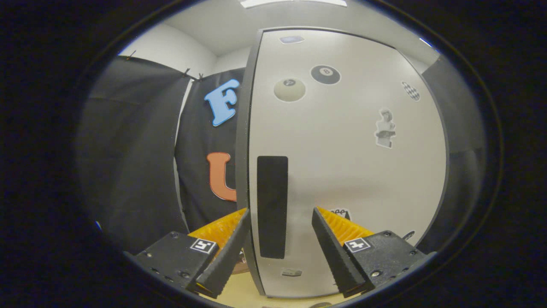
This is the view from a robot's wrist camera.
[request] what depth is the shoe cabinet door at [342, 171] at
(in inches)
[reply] Estimated at 7.1 inches.
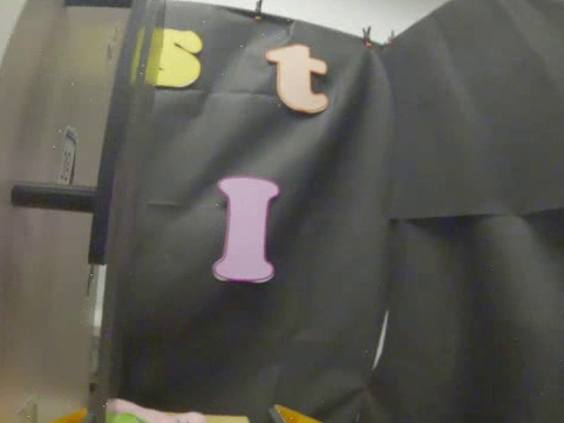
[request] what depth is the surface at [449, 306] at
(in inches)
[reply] Estimated at 30.5 inches.
